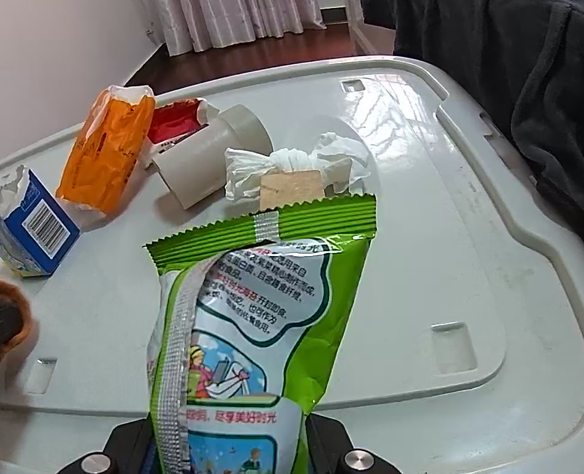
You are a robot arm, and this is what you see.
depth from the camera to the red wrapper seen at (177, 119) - 308 mm
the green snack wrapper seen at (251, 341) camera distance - 87 mm
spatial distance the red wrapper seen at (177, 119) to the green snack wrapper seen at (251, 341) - 271 mm
